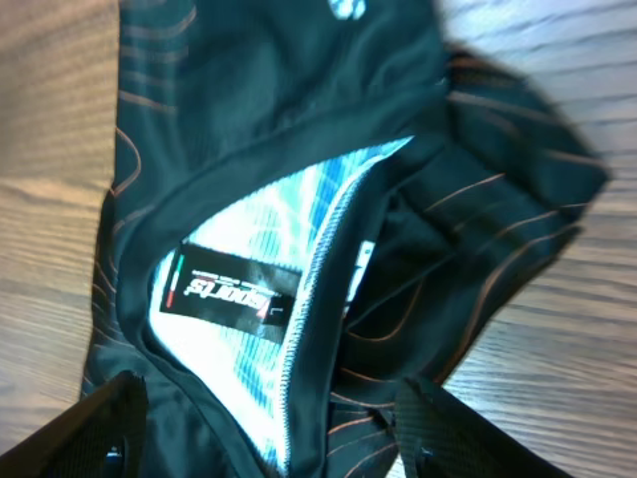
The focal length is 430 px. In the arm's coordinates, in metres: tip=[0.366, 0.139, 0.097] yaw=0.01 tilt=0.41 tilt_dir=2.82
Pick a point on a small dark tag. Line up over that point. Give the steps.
Small dark tag: pixel (234, 291)
Spot straight below the gripper: (351, 269)
Error right in the picture: about -0.048 m
Error up in the picture: about -0.016 m
Picture right, in the arm's axes = (cos(yaw), sin(yaw)) = (cos(0.01), sin(0.01)) = (1.000, 0.010)
Picture up, in the arm's axes = (-sin(yaw), cos(yaw)) = (-0.010, 1.000)
Move = error right * picture right + error up * picture up = -0.048 * (1.000, 0.010) + (-0.016) * (-0.010, 1.000) = (-0.048, -0.016) m
New position = tip + move = (0.366, 0.139) + (-0.048, -0.016) = (0.318, 0.123) m
Length of the move = sqrt((-0.048)^2 + (-0.016)^2) = 0.051 m
Lined up to begin with (within 0.02 m)? 0.051 >= 0.02, so no
